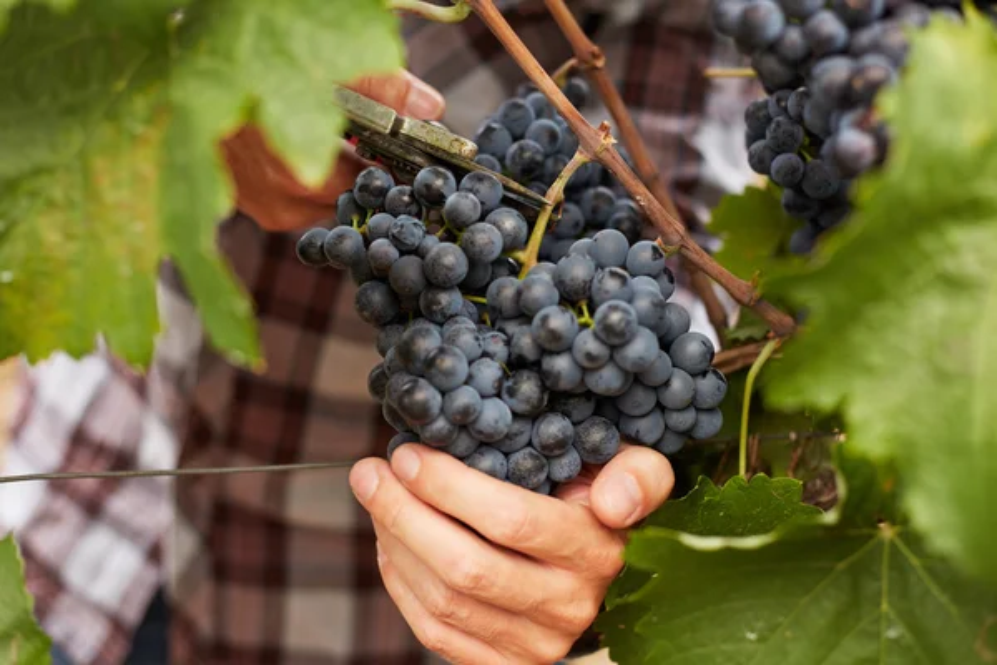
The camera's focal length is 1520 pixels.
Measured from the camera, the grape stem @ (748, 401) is 0.57 m away.
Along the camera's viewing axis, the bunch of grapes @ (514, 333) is 0.55 m out.
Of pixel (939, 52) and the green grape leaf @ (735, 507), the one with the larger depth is the green grape leaf @ (735, 507).
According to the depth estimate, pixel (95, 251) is 0.46 m from the camera.
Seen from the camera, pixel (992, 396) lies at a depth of 0.41 m.
